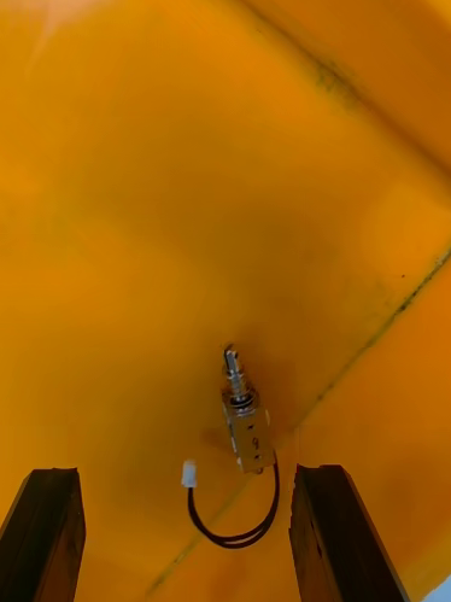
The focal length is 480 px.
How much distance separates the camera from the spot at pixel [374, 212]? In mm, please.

166mm

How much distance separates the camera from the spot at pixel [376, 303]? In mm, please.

183mm

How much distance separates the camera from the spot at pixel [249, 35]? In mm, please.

131mm

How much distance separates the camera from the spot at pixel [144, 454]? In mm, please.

195mm

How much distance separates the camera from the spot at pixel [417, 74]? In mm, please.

117mm

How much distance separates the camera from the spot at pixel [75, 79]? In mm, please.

127mm

